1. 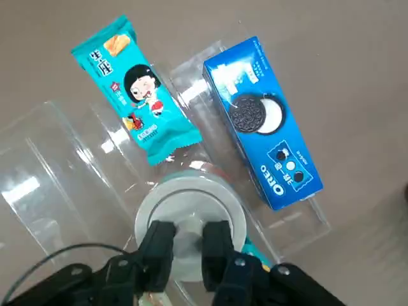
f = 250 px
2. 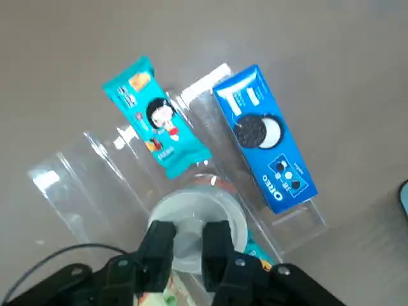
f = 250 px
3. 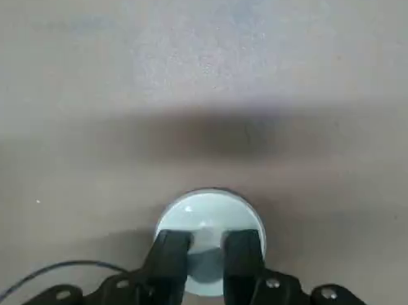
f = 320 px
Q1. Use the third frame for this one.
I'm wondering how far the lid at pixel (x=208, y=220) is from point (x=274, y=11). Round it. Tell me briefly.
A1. About 11cm.

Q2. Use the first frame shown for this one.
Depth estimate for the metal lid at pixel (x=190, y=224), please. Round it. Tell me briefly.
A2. Maybe 15cm.

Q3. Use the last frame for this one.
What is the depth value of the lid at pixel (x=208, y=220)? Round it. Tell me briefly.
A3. I'd say 16cm.

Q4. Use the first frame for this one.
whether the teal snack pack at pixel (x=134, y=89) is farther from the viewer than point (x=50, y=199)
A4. No.

